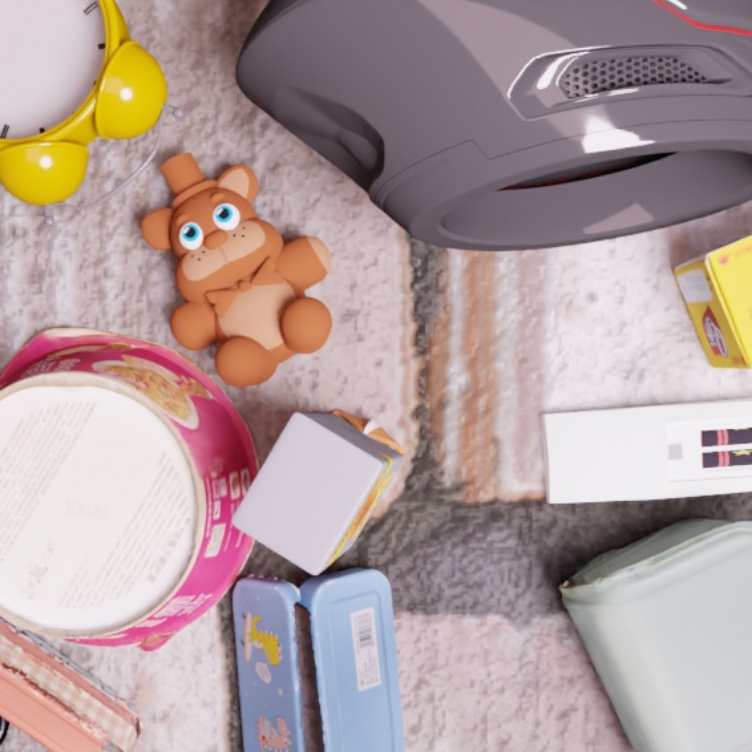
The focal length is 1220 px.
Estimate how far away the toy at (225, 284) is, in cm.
64.2
